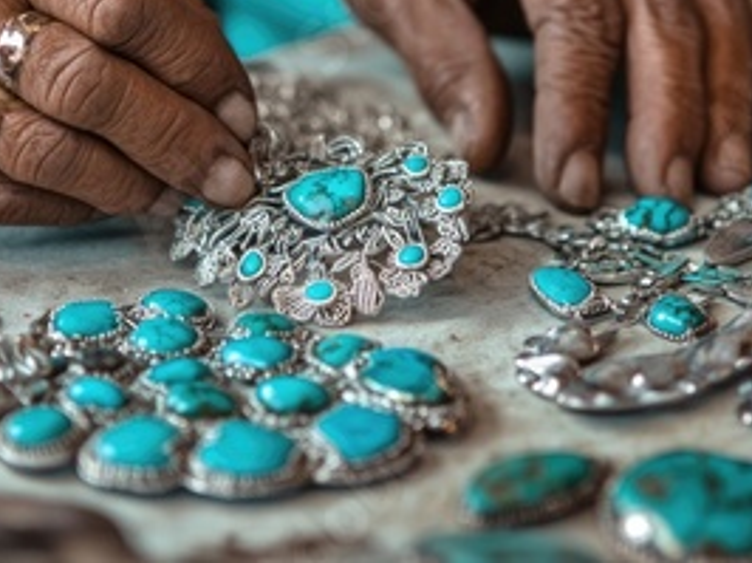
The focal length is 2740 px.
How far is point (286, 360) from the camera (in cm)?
61.5
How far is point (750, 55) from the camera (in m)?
0.77
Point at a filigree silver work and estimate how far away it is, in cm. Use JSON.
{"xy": [702, 357], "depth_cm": 61.1}
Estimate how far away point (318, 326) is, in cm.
64.1
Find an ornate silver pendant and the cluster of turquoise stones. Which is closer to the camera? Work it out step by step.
Ornate silver pendant: pixel (335, 233), depth ≈ 65.5 cm
Cluster of turquoise stones: pixel (224, 403), depth ≈ 59.3 cm
Compare the depths: 59.3 < 65.5
Answer: cluster of turquoise stones
